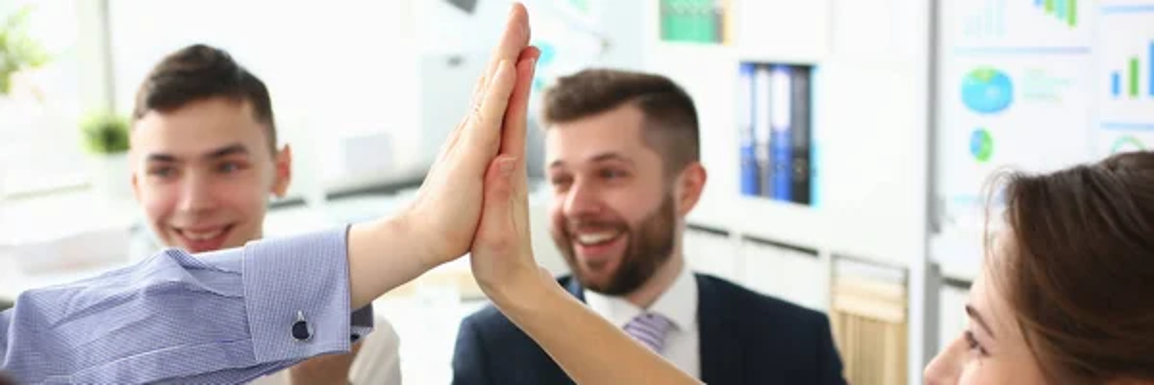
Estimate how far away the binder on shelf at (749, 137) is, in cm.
403.1
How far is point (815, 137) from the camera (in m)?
3.83
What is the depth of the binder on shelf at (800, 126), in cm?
383.8
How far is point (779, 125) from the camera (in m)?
3.90
